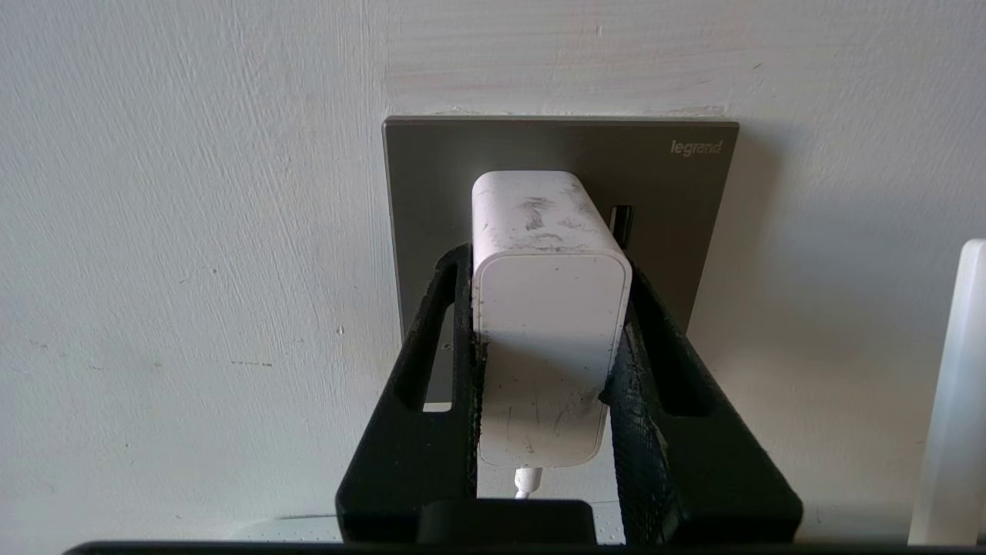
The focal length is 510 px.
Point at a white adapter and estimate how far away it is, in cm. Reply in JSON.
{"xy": [552, 272], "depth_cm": 9.4}
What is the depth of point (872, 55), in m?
0.13
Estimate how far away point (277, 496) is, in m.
0.19
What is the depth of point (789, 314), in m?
0.16
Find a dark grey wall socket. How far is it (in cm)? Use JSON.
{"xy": [648, 164], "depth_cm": 13.0}
